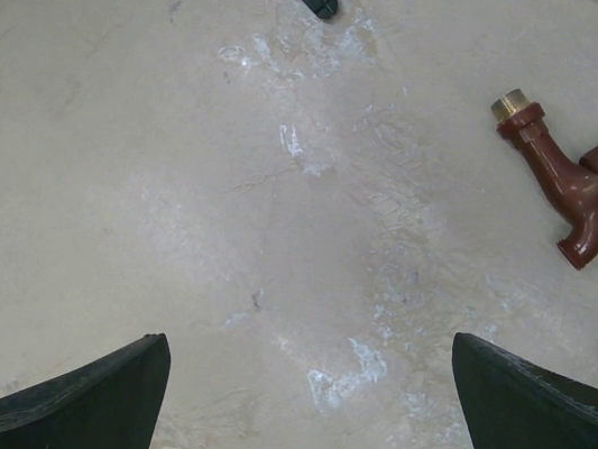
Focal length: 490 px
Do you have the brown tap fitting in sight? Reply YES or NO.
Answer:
YES
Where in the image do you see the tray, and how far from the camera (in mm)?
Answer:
not visible
